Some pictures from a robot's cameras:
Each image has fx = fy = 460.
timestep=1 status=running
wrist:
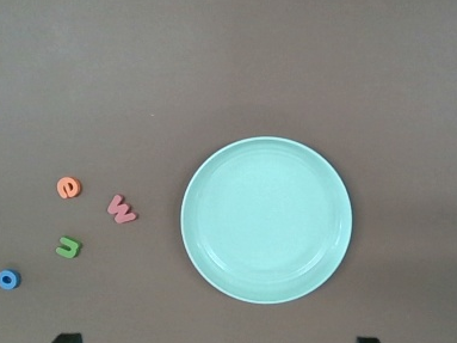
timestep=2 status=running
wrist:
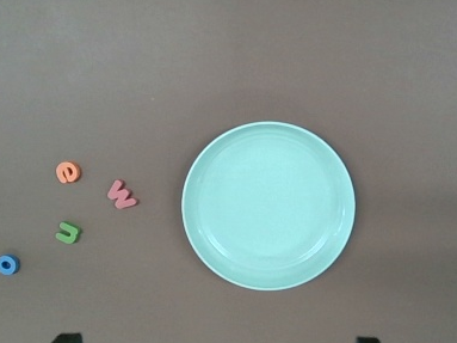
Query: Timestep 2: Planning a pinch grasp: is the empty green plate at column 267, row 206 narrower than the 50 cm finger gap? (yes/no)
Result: yes
